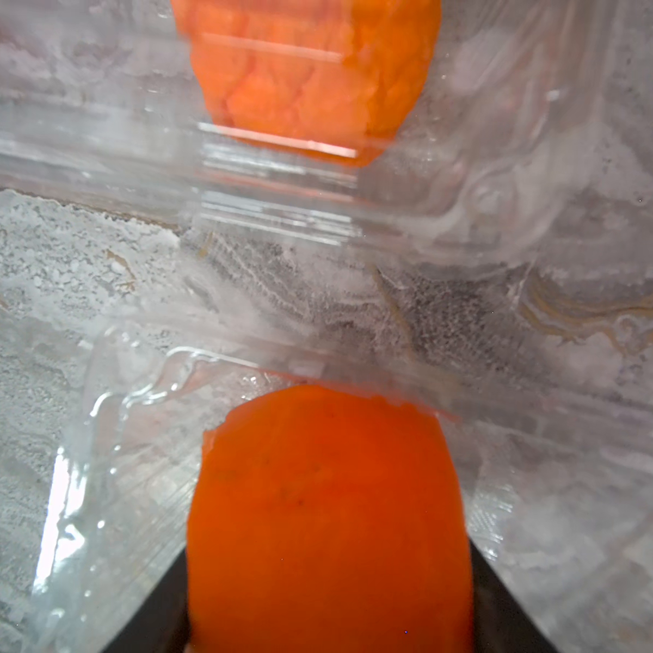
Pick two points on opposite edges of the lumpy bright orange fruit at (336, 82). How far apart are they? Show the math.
Physical span ~ 5.2 cm
Opposite edges: (199, 82), (424, 82)
Span in the image = 424 - 199 = 225 px
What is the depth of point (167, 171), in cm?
12.7
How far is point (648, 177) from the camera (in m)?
0.111
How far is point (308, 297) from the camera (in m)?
0.125
